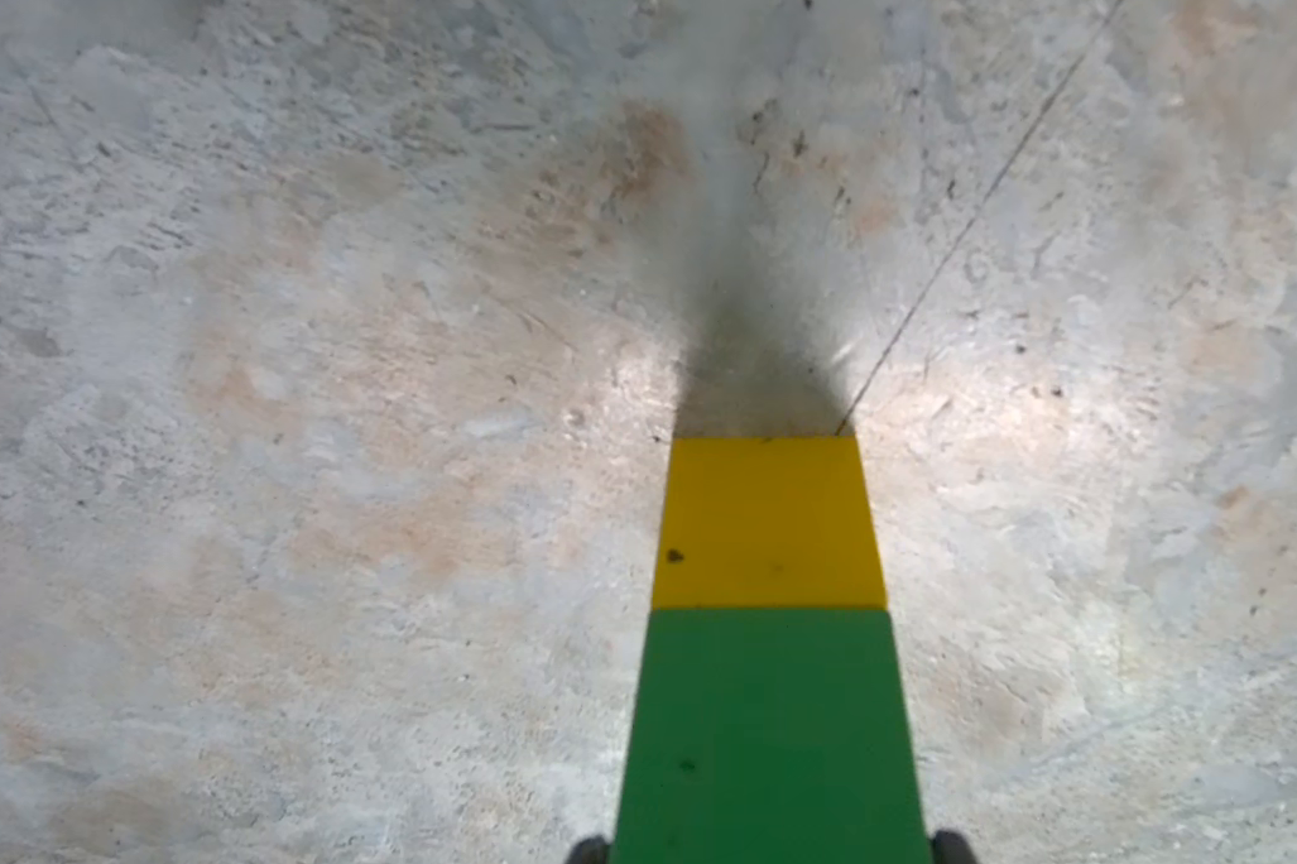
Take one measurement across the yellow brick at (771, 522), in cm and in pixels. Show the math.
True size ≈ 3.0 cm
Opposite edges: (662, 522), (872, 523)
Size in the image = √((872 - 662)² + (523 - 522)²) = 210 px
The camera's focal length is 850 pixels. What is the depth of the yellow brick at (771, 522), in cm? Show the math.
Distance = focal length × true size / size in the image = 850 × 3.0 / 210 = 12.1 cm
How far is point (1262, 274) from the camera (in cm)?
13.2
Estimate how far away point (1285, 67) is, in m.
0.117
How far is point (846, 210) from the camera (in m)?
0.126
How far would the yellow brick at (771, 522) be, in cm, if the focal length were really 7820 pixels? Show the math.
Distance = focal length × true size / size in the image = 7820 × 3.0 / 210 = 111.7 cm
